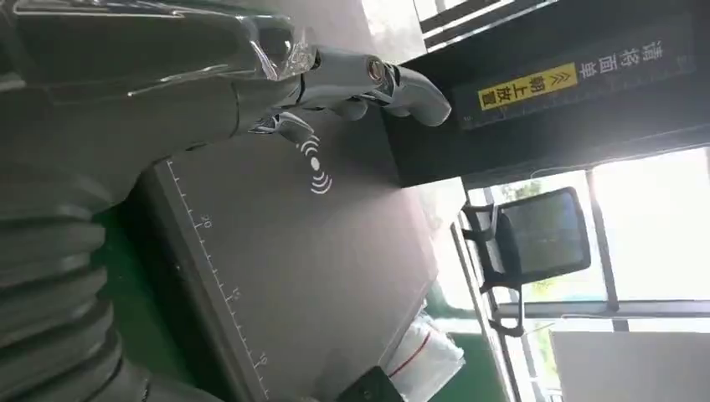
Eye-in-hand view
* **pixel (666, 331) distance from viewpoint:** 193.4 cm.
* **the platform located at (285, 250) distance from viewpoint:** 29.6 cm.
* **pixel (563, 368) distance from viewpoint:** 220.5 cm.
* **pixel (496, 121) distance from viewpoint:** 38.8 cm.
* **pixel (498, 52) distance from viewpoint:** 36.9 cm.
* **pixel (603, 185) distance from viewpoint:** 185.2 cm.
